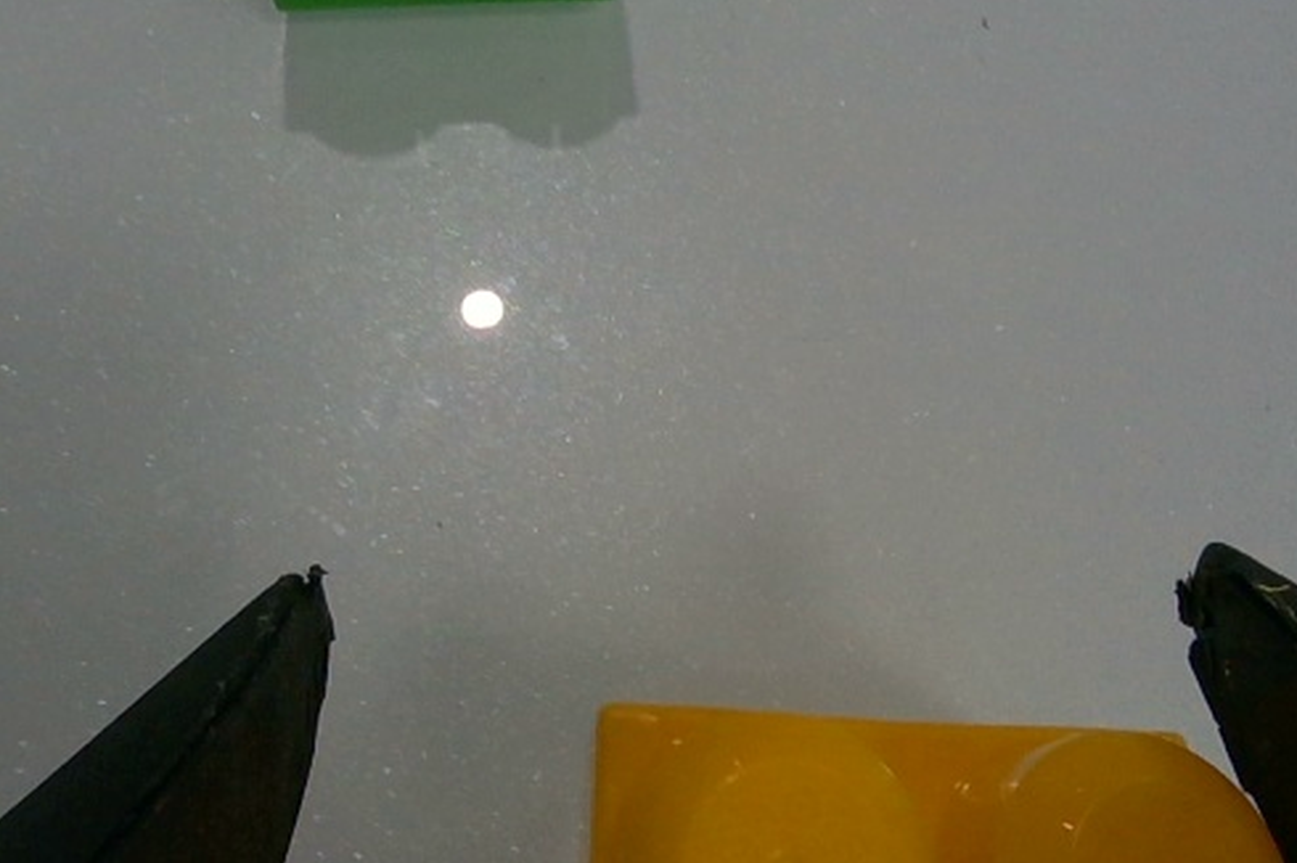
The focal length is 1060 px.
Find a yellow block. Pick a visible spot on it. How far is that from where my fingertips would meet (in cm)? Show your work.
Where the fingertips would meet: pixel (725, 558), depth ≈ 10.2 cm
Yellow block: pixel (753, 835), depth ≈ 8.6 cm
Ahead = object depth − fingertip depth = 8.6 − 10.2 = -1.6 cm
Right of the fingertips ≈ 0.1 cm
Down from the fingertips ≈ 2.0 cm
Distance = √(ahead² + right² + down²) = √((-1.6)² + 0.1² + 2.0²) = 2.6 cm
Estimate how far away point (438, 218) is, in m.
0.18
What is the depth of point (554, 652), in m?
0.15
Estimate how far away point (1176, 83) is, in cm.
20.9
